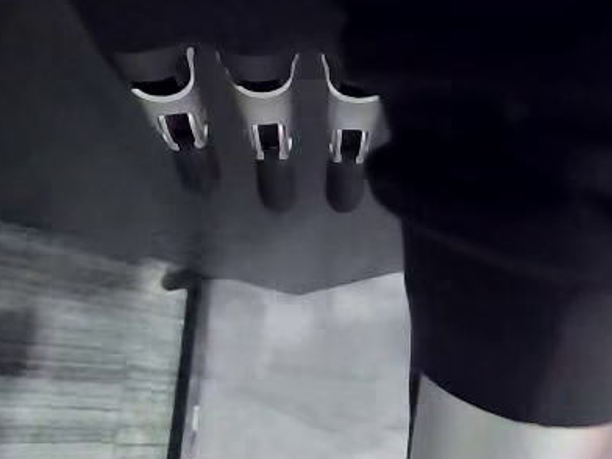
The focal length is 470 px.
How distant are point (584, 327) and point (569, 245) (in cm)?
1.3

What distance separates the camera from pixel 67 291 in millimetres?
671

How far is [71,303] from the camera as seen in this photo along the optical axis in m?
0.670

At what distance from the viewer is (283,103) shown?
0.122m

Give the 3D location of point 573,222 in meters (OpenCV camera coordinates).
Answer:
(0.028, -0.001, 0.047)

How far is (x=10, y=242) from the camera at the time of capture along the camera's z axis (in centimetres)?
63.3

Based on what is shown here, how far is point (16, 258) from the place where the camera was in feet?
2.089

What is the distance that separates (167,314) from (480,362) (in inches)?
29.19

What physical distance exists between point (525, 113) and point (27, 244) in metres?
0.710

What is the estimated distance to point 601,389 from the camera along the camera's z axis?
0.057 meters

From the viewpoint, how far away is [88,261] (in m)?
0.695

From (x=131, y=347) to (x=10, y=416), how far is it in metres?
0.162

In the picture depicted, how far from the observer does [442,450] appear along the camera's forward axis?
0.073 m

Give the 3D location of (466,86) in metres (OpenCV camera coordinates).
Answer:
(0.017, -0.015, 0.048)

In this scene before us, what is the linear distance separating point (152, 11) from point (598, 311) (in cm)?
6.5

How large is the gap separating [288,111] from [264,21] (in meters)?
0.070

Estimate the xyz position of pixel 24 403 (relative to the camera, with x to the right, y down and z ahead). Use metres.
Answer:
(-0.351, 0.219, 0.616)

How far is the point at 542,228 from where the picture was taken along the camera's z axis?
48 millimetres
